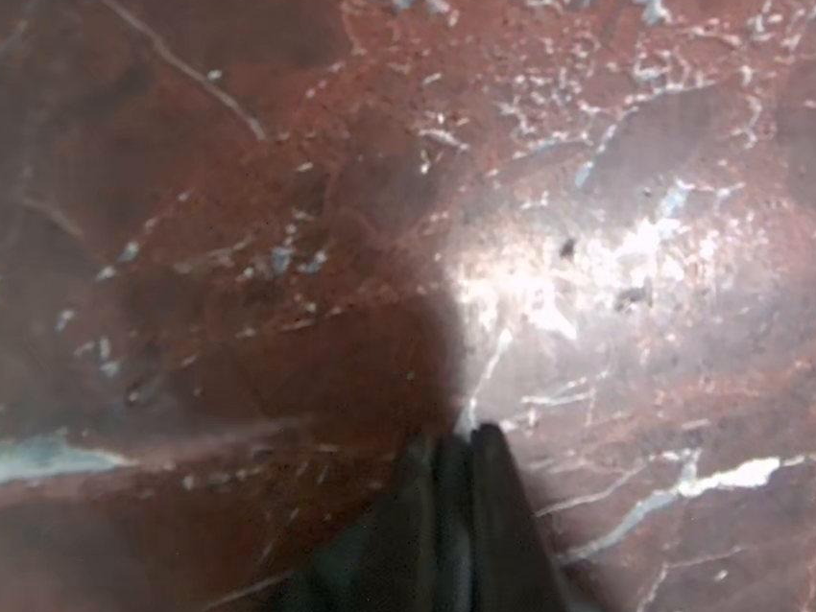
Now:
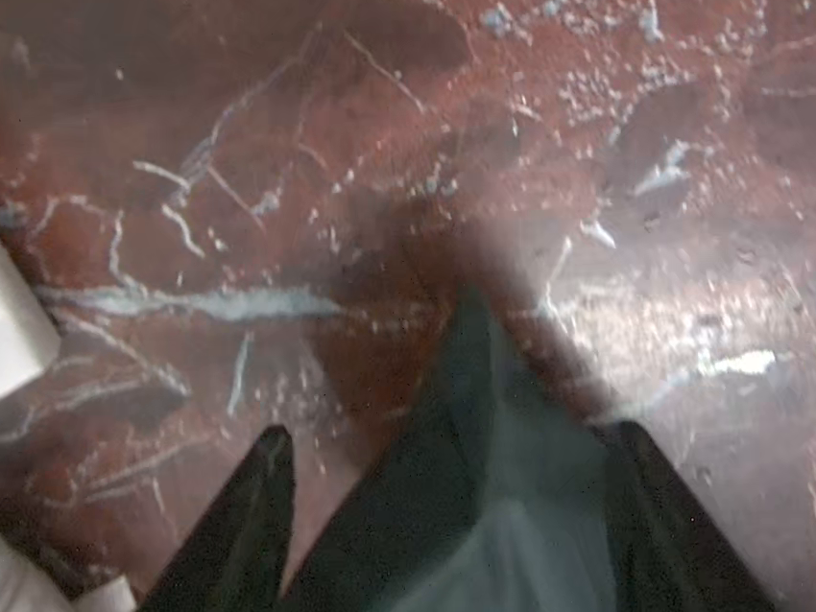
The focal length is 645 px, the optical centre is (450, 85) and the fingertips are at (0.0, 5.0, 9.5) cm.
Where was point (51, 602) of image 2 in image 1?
out of view
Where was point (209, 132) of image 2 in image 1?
out of view
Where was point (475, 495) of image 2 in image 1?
out of view
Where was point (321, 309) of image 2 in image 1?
[91, 464]
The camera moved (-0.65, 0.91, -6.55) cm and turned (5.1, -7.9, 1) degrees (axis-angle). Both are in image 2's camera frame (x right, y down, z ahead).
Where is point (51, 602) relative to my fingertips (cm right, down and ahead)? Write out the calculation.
In image 1: out of view, so can't triangulate
Estimated depth ≈ 15.3 cm
Right of the camera ≈ -9.5 cm
Down from the camera ≈ 11.5 cm
Offset = (right, down, depth) − fingertips = (-9.5, 11.5, 15.3) − (0.0, 5.0, 9.5) = (-9.5, 6.5, 5.8) cm
Would closing now pinch that exact spot? no
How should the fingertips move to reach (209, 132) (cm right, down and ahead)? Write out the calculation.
In image 1: out of view, so can't triangulate
Estimated depth ≈ 15.2 cm
Right of the camera = (x − centre x) × depth ÷ focal length = (209 − 450) × 15.2 ÷ 645 = -5.7 cm
Down from the camera = (y − centre y) × depth ÷ focal length = (132 − 85) × 15.2 ÷ 645 = 1.1 cm
Offset = (right, down, depth) − fingertips = (-5.7, 1.1, 15.2) − (0.0, 5.0, 9.5) = (-5.7, -3.9, 5.7) cm
Would closing now pinch that exact spot? no
